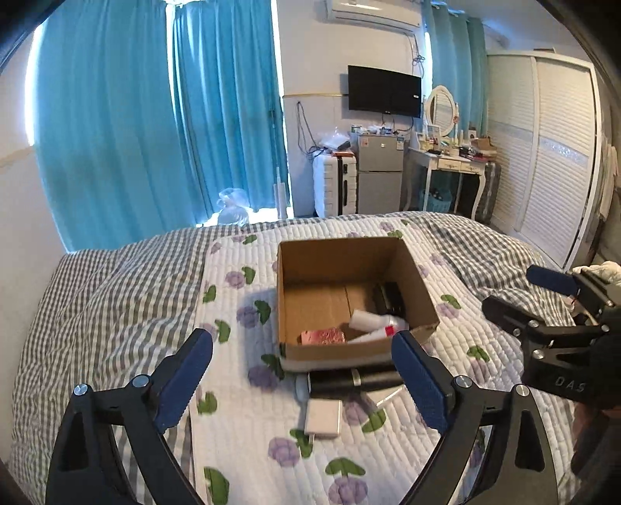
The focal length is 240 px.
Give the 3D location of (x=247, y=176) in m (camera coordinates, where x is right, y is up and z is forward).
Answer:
(-0.507, 0.850, 2.121)

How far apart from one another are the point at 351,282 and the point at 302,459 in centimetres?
33.6

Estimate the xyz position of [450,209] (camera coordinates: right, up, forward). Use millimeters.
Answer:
(1679, 636, 2252)

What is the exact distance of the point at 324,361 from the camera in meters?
0.300

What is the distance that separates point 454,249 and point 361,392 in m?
0.450

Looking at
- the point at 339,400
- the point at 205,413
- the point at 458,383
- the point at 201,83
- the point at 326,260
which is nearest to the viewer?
the point at 458,383

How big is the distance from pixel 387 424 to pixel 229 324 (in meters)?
0.304

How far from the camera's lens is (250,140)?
1940 mm

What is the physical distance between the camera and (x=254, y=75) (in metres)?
1.591

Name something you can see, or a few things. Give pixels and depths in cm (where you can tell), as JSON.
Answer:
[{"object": "dressing table", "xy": [454, 163], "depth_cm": 164.4}, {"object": "small fridge", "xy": [380, 171], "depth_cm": 177.8}, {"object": "open cardboard box", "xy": [342, 256], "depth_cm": 43.0}, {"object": "white suitcase", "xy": [334, 185], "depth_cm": 178.4}, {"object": "small white adapter", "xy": [323, 418], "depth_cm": 27.7}, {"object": "white wardrobe", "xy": [551, 155]}]

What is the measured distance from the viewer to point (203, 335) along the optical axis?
98mm

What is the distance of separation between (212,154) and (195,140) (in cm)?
22.7

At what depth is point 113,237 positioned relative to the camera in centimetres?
97.1

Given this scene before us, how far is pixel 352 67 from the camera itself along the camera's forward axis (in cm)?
148.5

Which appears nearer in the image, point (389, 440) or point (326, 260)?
point (389, 440)

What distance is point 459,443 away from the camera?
40 mm

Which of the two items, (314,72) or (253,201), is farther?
(253,201)

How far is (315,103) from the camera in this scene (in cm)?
174.8
